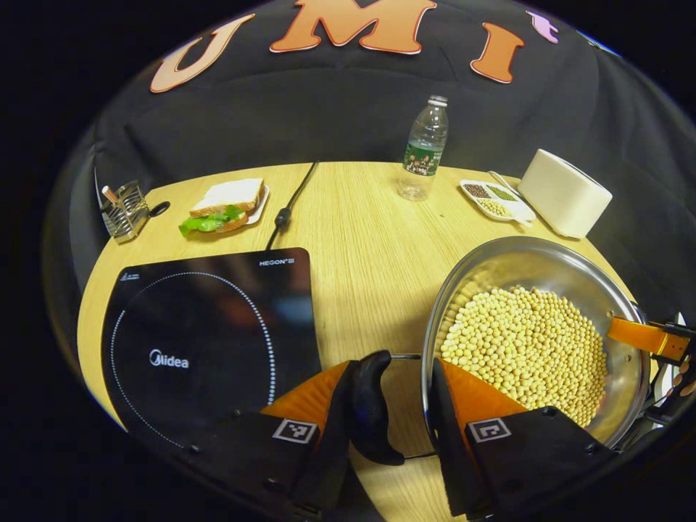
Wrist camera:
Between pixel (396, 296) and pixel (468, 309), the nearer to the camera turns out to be pixel (468, 309).
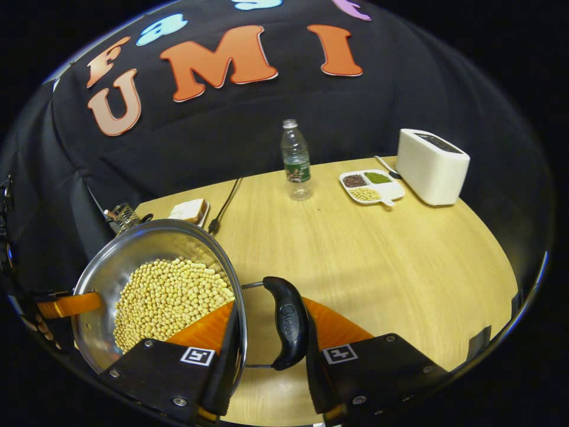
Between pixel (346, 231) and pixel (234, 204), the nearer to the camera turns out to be pixel (346, 231).
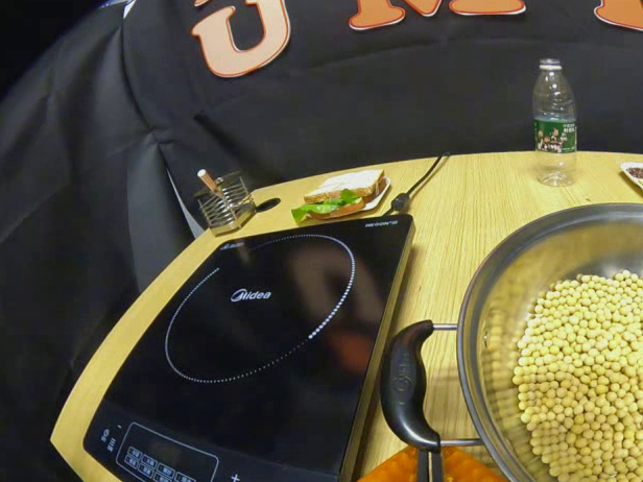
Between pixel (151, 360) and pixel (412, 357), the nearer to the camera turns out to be pixel (412, 357).
